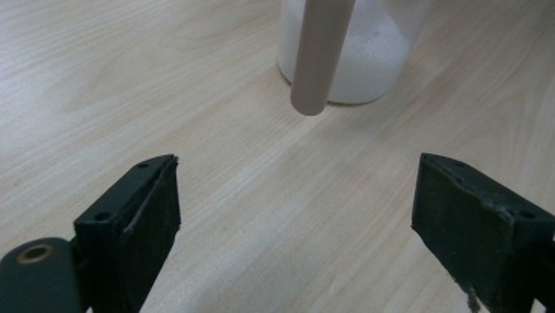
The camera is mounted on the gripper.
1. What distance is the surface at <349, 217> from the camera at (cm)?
15.3 cm
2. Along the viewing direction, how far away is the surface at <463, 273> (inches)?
3.1 in
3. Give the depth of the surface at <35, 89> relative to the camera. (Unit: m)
0.186 m
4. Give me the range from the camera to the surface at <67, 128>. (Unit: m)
0.171 m
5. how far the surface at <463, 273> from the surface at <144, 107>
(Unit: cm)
16.9 cm
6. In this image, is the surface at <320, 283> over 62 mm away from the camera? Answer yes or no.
Yes
